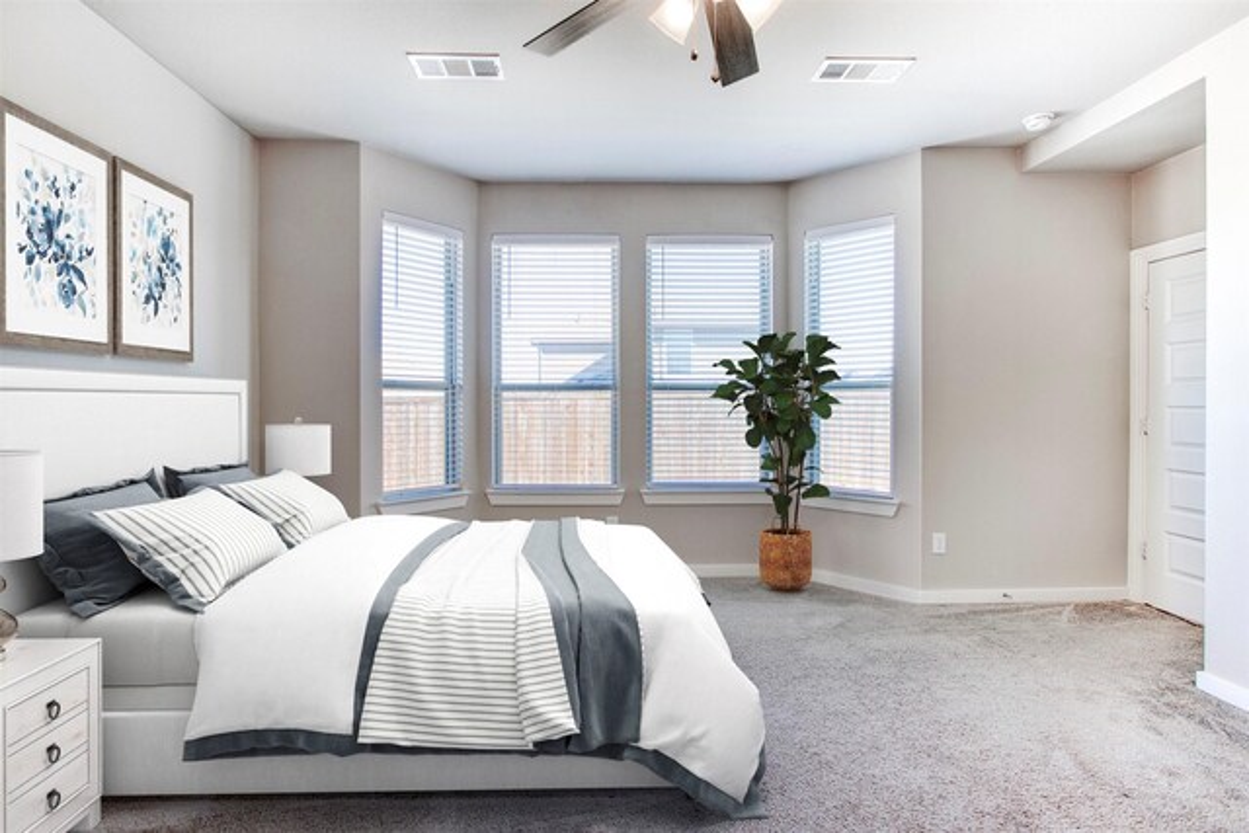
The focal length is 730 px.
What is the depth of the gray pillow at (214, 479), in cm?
292.0
